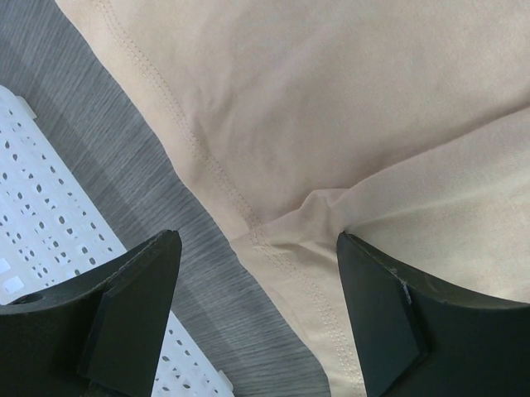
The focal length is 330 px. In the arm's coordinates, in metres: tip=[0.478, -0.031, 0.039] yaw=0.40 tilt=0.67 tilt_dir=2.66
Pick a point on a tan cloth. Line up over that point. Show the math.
Tan cloth: at (317, 119)
Spot straight below the gripper: (274, 225)
Gap right in the picture ≈ 0.019 m
Gap up in the picture ≈ 0.054 m
Picture right, in the arm's axes = (cos(yaw), sin(yaw)) = (cos(0.40), sin(0.40)) = (0.921, 0.389)
Picture up, in the arm's axes = (-sin(yaw), cos(yaw)) = (-0.389, 0.921)
Move = gap right × picture right + gap up × picture up = 0.019 × (0.921, 0.389) + 0.054 × (-0.389, 0.921) = (-0.004, 0.057) m
Goal = tip + move = (0.478, -0.031) + (-0.004, 0.057) = (0.474, 0.026) m
Distance to move = √((-0.004)² + 0.057²) = 0.057 m
Lined up before moving (within 0.02 m)? 0.057 ≥ 0.02, so no
